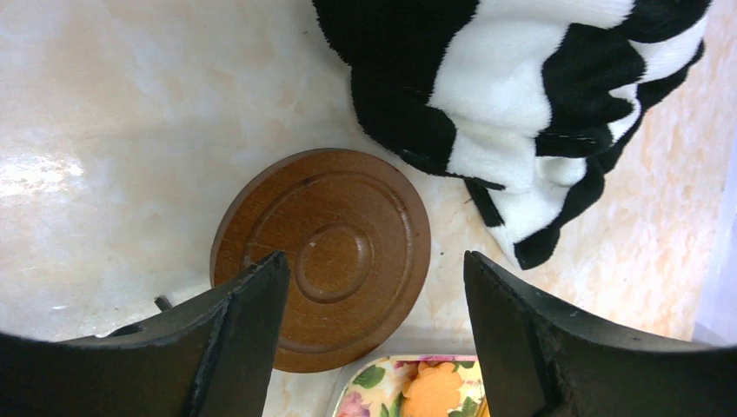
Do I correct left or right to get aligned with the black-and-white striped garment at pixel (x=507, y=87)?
Confirmed: right.
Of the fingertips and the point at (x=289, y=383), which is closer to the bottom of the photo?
The point at (x=289, y=383) is nearer the bottom of the photo than the fingertips.
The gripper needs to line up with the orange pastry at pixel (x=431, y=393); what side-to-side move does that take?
Just about 3.4 centimetres to the right.
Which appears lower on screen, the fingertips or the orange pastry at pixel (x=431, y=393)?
The orange pastry at pixel (x=431, y=393) is lower in the camera image.
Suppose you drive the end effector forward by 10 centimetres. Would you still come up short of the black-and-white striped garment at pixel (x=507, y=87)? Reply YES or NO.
NO.
